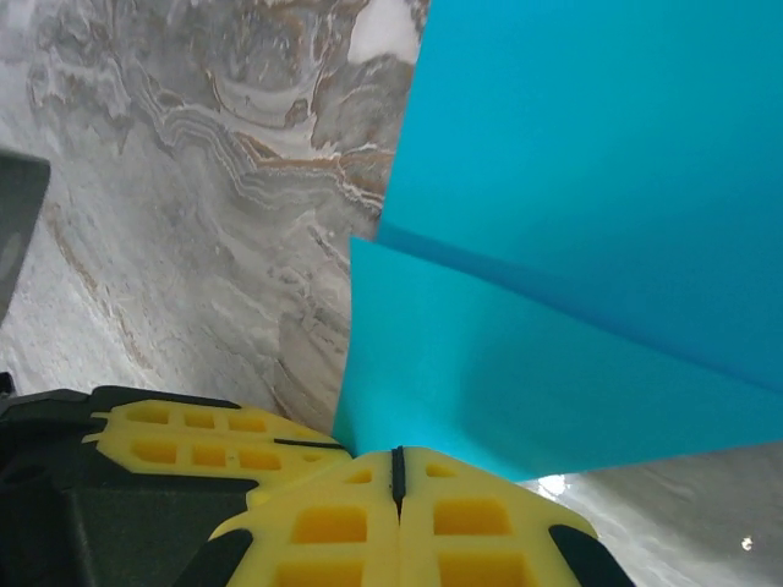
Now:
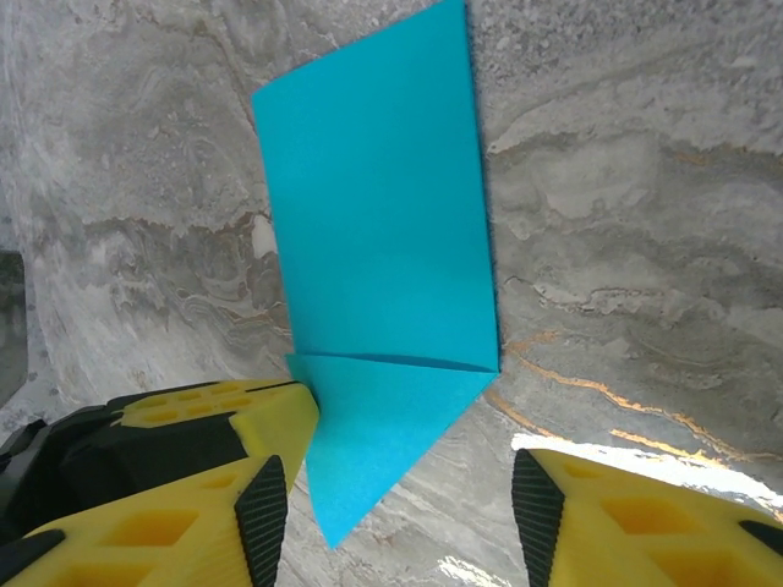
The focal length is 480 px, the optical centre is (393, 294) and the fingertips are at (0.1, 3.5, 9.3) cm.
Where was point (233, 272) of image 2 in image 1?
[288, 78]
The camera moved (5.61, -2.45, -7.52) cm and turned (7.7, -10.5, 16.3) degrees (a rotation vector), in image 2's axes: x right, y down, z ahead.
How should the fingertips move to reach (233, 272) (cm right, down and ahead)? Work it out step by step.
In image 1: (288, 78)
Lens distortion: small
Without the rotation = (288, 78) rotated by (-7.7, 10.5, -16.3) degrees = (336, 179)
Parallax in x = 336 − 233 = 103 px
Pixels from centre = 336 − 393 = -57 px
Depth = (focal length × move right − pixels from centre × move ahead) ÷ parallax = (480 × 5.61 − (-57) × (-7.52)) ÷ 103 = (2692.8 − 428.64) ÷ 103 = 2264.16 ÷ 103 = 22.0 cm
Right of the camera = (x − centre x) × depth ÷ focal length = (233 − 393) × 22.0 ÷ 480 = -7.3 cm
Down from the camera = (y − centre y) × depth ÷ focal length = (272 − 294) × 22.0 ÷ 480 = -1.0 cm
From the fingertips = (right, down, depth) − fingertips = (-7.3, -1.0, 22.0) − (0.1, 3.5, 9.3) = (-7.4, -4.5, 12.7) cm
Would the fingertips close on that exact spot? no
